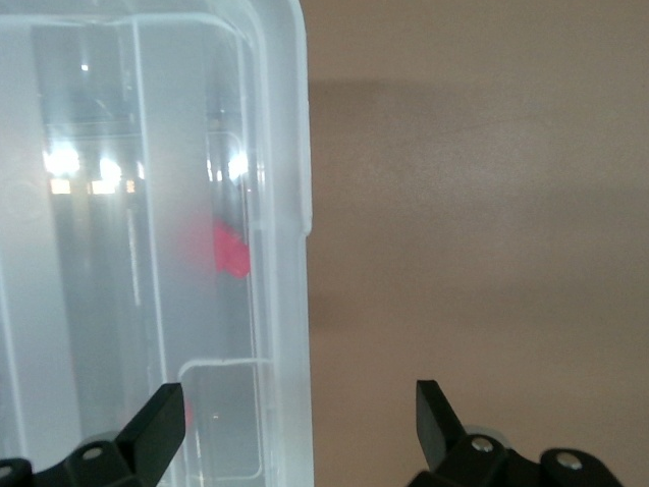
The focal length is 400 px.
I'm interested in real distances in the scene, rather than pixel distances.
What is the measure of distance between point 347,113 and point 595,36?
8.07 inches

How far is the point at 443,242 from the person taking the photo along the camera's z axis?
13.01 inches

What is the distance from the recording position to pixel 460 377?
34.6cm

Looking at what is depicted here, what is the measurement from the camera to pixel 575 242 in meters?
0.331

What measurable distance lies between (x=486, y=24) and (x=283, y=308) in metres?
0.272

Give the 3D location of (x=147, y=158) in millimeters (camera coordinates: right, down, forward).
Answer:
(-121, -58, 269)

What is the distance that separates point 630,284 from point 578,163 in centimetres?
11.6

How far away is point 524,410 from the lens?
13.78 inches

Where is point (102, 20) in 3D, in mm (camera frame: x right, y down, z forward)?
(-144, -144, 254)

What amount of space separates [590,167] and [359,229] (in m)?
0.198

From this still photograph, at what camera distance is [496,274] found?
33.4cm

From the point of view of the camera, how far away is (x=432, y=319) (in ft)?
1.113

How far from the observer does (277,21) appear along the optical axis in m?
0.192

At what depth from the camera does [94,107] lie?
0.862 ft

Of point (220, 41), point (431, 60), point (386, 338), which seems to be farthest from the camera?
point (386, 338)

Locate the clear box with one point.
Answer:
(152,254)

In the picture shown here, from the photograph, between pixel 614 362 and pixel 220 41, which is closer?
pixel 220 41

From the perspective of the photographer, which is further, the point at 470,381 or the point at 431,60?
the point at 470,381
